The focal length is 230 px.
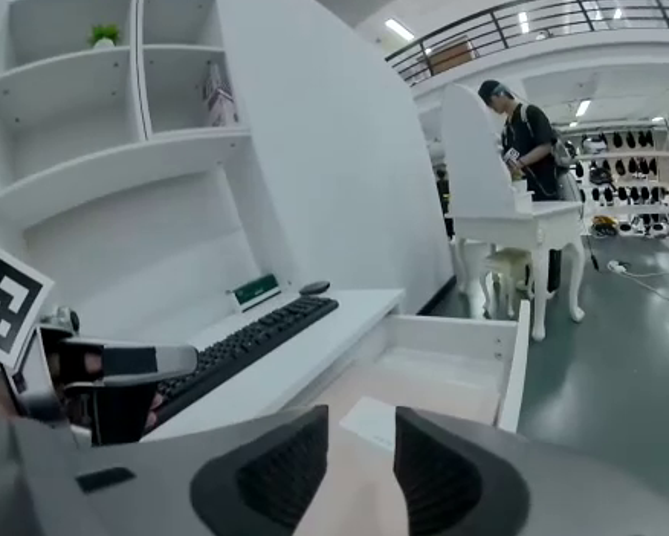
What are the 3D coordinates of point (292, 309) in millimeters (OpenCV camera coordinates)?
(-95, 91, 510)

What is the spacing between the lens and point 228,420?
0.789 ft

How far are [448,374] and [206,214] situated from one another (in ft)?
2.919

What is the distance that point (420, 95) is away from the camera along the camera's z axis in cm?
328.5

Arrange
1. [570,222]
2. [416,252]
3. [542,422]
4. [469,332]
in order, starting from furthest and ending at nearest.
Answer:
[416,252] → [570,222] → [542,422] → [469,332]

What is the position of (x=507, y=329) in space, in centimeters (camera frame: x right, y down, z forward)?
(29.3, 9.9, 31.6)

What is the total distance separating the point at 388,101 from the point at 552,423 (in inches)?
82.45

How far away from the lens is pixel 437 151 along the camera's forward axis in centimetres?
389.8

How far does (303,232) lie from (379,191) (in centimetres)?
68.9

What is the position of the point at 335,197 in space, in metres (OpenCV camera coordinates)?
(0.000, -0.295, 0.960)

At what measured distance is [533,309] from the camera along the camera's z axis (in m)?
1.320

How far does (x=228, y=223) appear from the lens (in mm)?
849

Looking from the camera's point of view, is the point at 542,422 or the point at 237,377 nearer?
the point at 237,377

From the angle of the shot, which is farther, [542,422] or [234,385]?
[542,422]

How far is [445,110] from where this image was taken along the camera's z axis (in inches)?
51.82

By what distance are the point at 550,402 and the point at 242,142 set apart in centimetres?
155.9

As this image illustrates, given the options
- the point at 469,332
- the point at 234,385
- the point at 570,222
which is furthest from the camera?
the point at 570,222

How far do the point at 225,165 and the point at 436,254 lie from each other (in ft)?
5.763

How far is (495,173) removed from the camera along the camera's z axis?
3.503 ft

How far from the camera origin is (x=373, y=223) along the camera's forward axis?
4.032ft

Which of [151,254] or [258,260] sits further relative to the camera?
[258,260]

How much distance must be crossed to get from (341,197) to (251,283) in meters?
0.521

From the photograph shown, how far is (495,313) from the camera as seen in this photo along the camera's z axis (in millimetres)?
1458
